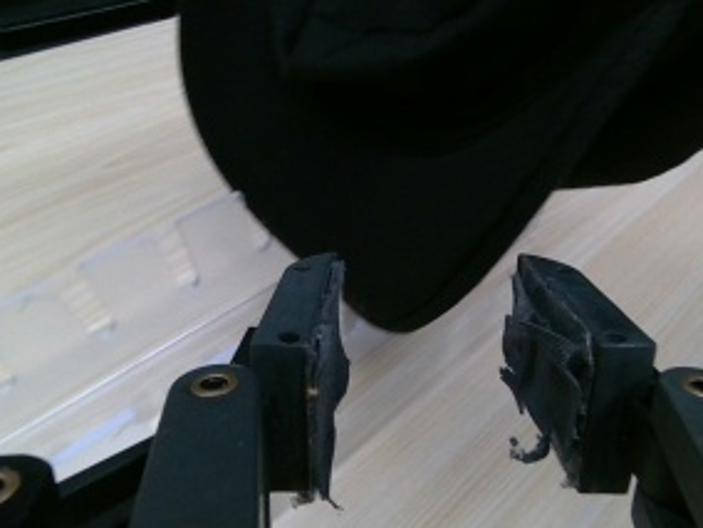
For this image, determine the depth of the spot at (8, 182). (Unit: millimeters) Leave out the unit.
329
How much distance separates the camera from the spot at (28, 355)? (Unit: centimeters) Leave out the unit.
20.3
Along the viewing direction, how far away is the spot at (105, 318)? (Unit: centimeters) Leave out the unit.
23.6
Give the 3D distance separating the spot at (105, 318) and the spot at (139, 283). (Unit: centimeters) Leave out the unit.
3.2
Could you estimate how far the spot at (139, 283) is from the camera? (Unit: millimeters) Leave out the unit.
218
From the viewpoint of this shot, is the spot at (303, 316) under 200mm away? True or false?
True.
